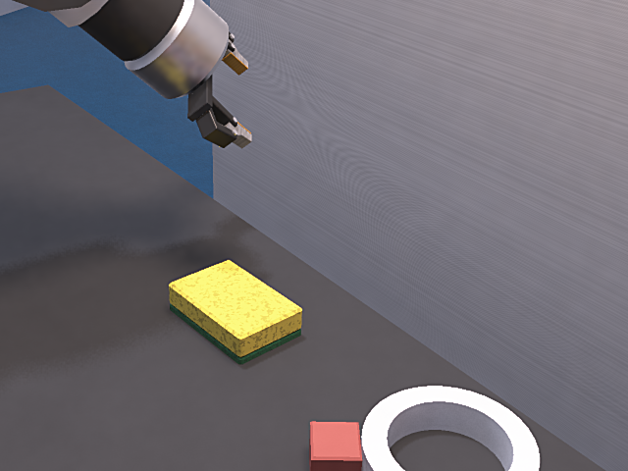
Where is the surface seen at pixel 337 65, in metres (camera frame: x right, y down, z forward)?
(0.028, -0.209, 1.014)

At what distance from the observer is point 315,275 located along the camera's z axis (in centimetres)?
70.1

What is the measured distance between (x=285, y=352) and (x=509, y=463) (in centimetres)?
18.3

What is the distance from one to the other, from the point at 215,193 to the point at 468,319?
54.5 centimetres

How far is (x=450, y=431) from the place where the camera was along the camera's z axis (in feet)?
1.769

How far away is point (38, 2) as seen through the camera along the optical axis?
528mm

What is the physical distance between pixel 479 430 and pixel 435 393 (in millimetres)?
36

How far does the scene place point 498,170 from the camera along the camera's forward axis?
855 mm

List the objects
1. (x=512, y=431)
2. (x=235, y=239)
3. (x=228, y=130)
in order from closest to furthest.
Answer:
(x=512, y=431)
(x=228, y=130)
(x=235, y=239)

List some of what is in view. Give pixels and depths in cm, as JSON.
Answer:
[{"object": "sponge", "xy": [235, 311], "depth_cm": 60.4}, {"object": "block", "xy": [335, 446], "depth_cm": 49.0}]

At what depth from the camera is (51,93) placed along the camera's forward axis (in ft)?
3.470

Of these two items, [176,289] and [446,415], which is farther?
[176,289]

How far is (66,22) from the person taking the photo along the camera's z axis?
1.917ft

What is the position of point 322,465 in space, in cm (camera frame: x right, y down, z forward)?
(0.5, 13.5, 48.4)

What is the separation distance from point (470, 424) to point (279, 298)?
17.3 cm

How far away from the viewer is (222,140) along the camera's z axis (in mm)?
622

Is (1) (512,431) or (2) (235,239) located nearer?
(1) (512,431)

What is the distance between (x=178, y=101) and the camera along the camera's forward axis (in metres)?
2.890
